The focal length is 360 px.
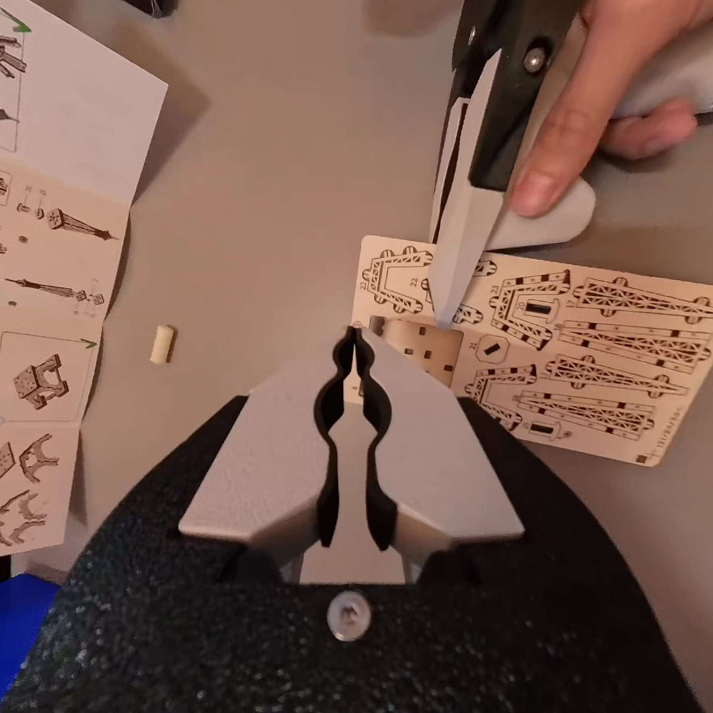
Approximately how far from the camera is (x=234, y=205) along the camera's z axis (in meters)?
0.233

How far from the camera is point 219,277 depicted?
24.0cm

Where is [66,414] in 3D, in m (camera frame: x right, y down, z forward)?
(-0.220, 0.045, 0.269)

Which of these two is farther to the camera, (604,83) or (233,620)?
(604,83)

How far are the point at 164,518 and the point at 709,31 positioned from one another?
229 millimetres

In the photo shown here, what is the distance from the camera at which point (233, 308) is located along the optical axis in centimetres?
24.0

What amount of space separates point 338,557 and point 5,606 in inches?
10.56

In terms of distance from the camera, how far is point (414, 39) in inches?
7.86

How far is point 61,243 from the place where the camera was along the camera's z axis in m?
0.231

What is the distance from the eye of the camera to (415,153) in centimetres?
20.4

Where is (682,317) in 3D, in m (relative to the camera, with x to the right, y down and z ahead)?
(0.134, -0.016, 0.152)

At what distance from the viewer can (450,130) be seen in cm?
17.3

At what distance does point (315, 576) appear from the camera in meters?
0.240

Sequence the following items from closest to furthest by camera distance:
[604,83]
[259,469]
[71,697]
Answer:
[71,697], [259,469], [604,83]

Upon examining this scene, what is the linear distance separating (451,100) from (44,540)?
396 mm

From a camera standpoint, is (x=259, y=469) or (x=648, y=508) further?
(x=648, y=508)

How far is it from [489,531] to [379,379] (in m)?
0.049

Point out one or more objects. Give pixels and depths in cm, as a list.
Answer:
- folded instruction sheet [15, 311]: 23.2 cm
- small pale wooden peg [162, 343]: 24.6 cm
- laser-cut wooden parts sheet [597, 357]: 16.6 cm
- grey table [294, 172]: 22.2 cm
